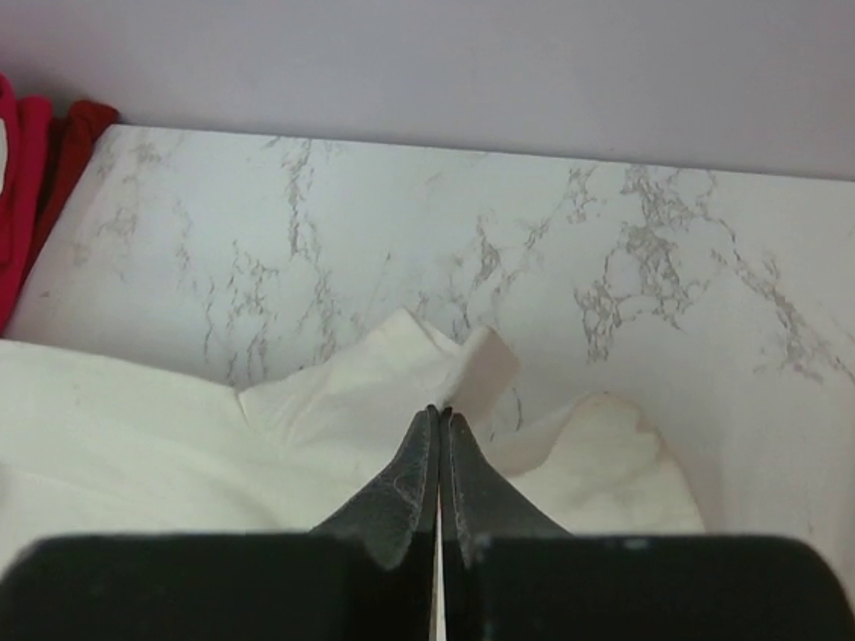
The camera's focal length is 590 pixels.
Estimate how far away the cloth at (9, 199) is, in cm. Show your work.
Real span ~ 18.9 cm
Edge pixels: (8, 82), (10, 314)
Span in the image = sqrt((10 - 8)**2 + (314 - 82)**2) = 232 px
Depth = focal length * real span / span in the image = 590 * 18.9 / 232 = 48.1 cm
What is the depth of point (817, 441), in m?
0.298
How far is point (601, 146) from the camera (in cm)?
38.1
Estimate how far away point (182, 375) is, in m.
0.385
